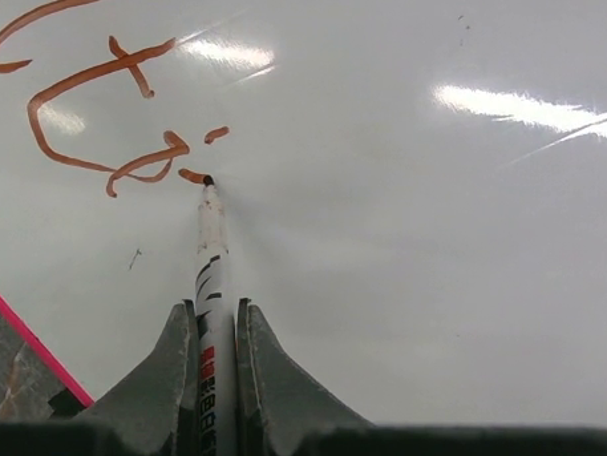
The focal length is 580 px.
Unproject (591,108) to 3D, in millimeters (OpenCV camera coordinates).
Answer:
(76, -32, 165)

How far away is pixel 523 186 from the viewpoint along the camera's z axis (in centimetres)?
17.6

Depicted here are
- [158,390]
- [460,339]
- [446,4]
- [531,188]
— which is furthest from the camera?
[460,339]

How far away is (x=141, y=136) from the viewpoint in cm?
17.9

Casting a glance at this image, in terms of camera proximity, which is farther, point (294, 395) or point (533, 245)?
point (533, 245)

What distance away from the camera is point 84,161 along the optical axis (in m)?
0.185

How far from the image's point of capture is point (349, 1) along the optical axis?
0.509ft

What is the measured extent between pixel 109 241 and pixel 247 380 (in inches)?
5.00

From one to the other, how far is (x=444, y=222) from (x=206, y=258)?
0.249 ft

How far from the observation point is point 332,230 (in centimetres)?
18.7

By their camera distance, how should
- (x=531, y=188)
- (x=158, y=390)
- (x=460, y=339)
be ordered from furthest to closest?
1. (x=460, y=339)
2. (x=531, y=188)
3. (x=158, y=390)

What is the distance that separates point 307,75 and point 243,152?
3.0 cm

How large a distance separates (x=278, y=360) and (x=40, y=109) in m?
0.127

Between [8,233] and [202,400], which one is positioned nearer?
[202,400]

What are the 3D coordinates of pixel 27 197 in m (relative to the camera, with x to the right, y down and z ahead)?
(-0.098, -0.011, 0.194)

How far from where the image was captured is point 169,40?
6.40 inches

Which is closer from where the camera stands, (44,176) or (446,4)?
(446,4)

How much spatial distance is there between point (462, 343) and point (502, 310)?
0.059 ft

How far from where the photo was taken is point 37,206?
0.641 feet

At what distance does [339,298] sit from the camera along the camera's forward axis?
0.199 m

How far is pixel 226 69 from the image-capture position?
0.544 feet

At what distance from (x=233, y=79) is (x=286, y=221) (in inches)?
1.89

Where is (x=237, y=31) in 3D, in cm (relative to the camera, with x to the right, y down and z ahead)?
(-1.9, -5.4, 16.0)
